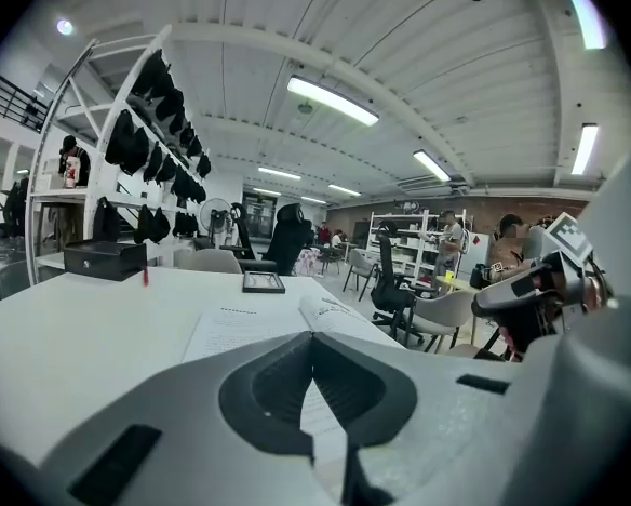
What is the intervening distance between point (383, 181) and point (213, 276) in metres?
4.993

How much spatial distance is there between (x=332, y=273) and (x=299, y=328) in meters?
3.750

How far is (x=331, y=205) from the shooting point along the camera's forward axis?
5703 mm

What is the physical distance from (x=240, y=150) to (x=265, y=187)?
1409mm

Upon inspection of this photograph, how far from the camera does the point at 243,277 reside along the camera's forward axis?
0.488 meters

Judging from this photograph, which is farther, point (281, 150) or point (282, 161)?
point (282, 161)

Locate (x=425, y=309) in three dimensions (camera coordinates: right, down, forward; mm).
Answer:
(698, 360, 903)

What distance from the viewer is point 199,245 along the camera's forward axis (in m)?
1.708

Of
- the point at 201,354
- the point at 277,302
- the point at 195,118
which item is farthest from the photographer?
the point at 195,118

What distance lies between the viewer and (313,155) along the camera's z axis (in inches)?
140.59

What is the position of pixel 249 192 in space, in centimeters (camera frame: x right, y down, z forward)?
(-202.0, -184.3, 458.3)

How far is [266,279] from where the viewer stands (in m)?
0.478

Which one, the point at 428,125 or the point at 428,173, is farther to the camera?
the point at 428,173

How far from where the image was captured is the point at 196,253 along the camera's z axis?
67.3 centimetres

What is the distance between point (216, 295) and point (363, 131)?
324.2 cm

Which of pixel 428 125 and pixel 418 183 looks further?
pixel 418 183

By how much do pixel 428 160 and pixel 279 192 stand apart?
402.0cm

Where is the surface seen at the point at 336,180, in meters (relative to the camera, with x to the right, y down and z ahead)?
(0.691, -2.352, 4.978)

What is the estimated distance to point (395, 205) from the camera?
4653 mm

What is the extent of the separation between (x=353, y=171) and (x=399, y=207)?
1.751 meters

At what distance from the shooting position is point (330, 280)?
3.322 m

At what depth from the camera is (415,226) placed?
4148mm

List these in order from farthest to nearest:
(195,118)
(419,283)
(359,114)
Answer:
(419,283), (195,118), (359,114)
